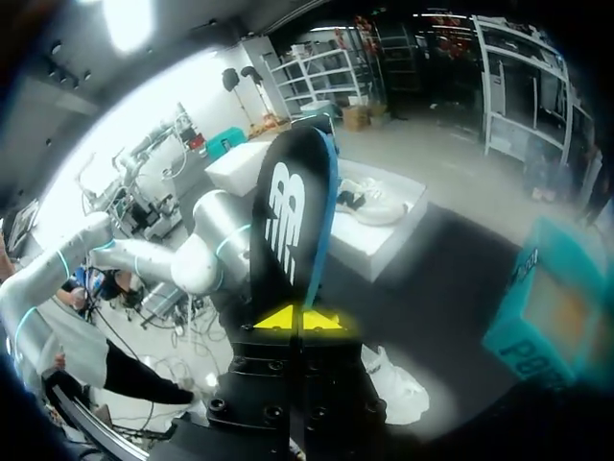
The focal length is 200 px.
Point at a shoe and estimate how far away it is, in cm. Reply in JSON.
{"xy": [374, 206], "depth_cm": 52.9}
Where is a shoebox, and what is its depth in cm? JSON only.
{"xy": [355, 249], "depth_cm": 41.3}
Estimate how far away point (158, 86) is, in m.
2.418
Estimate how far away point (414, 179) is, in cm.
173.2
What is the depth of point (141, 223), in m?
2.674
